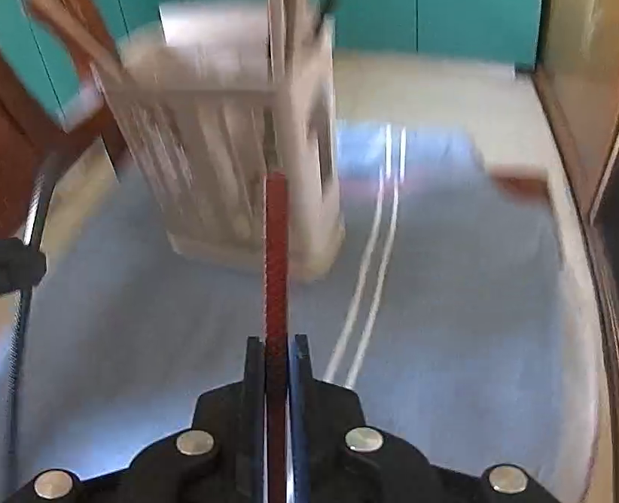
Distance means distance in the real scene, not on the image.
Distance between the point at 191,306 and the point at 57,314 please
Roughly 10.4 centimetres.
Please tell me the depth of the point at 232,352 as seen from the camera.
Roughly 29.5 centimetres.
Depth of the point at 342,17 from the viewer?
Roughly 144.3 centimetres.
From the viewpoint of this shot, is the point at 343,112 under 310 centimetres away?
Yes.
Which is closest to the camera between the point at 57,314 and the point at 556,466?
The point at 556,466.
